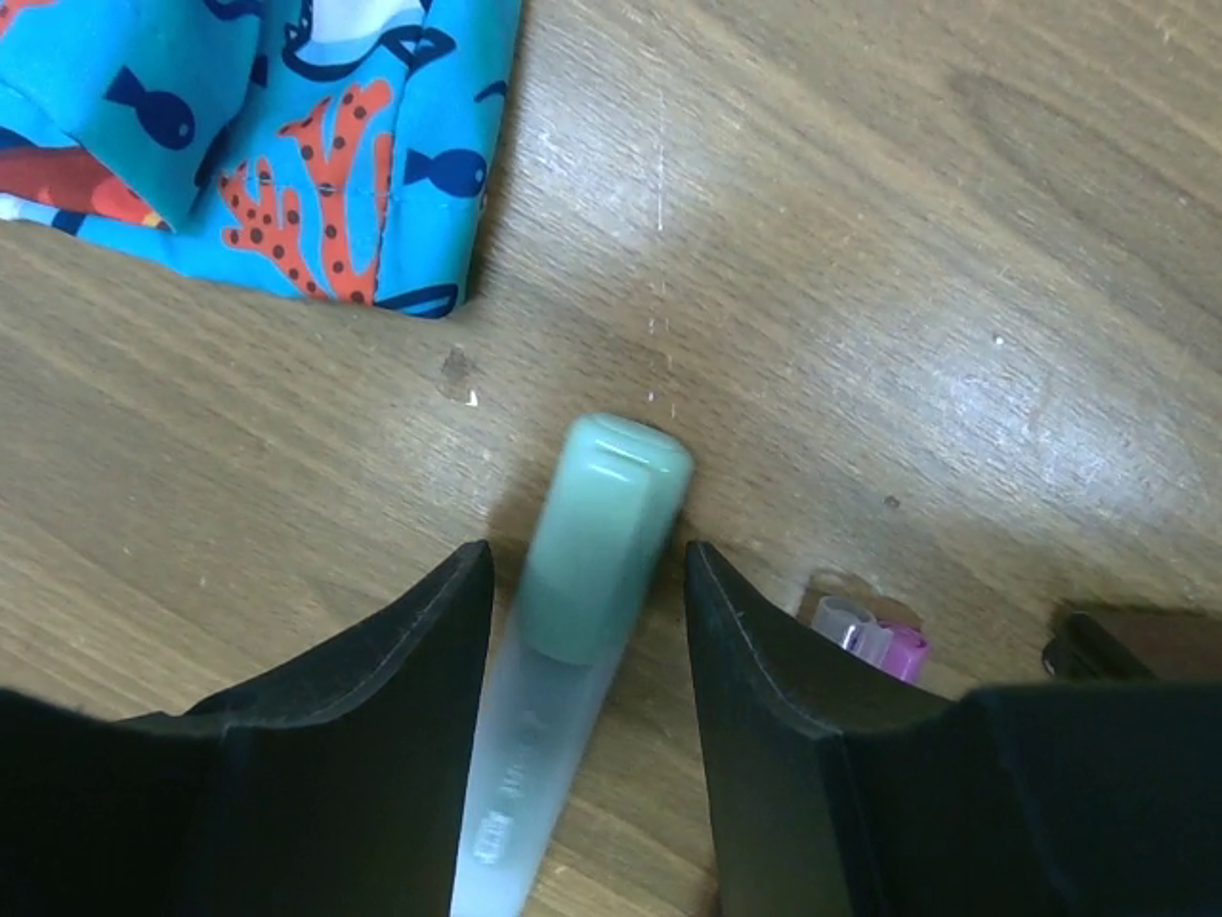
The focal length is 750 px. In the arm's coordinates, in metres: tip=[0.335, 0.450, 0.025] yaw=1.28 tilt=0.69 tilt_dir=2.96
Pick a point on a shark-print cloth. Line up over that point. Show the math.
Shark-print cloth: at (291, 148)
Where the gripper would land: (585, 561)
Error right in the picture ≈ -0.046 m
Error up in the picture ≈ 0.076 m
Picture right, in the arm's axes = (cos(yaw), sin(yaw)) = (cos(1.28), sin(1.28)) = (0.287, 0.958)
Picture up, in the arm's axes = (-sin(yaw), cos(yaw)) = (-0.958, 0.287)
Move = error right × picture right + error up × picture up = -0.046 × (0.287, 0.958) + 0.076 × (-0.958, 0.287) = (-0.086, -0.022) m
Target = tip + move = (0.335, 0.450) + (-0.086, -0.022) = (0.249, 0.428) m
Length of the move = √((-0.086)² + (-0.022)²) = 0.089 m
Already lined up (within 0.02 m)? 0.089 ≥ 0.02, so no
